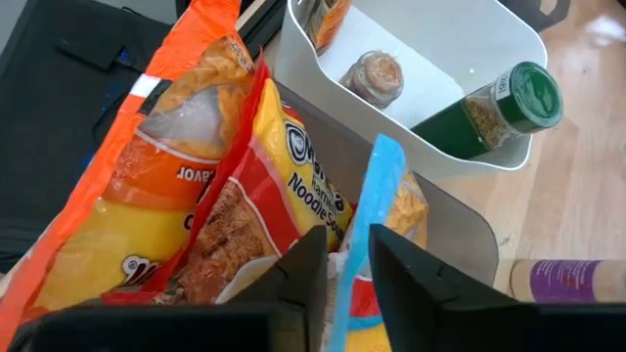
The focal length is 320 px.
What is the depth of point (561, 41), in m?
0.415
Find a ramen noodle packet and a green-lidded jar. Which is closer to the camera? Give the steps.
Ramen noodle packet: at (118, 231), depth ≈ 9.5 cm
Green-lidded jar: at (514, 108), depth ≈ 18.8 cm
Comparison: 9.5 < 18.8
Answer: ramen noodle packet
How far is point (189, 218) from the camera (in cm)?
11.3
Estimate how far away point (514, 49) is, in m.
0.269
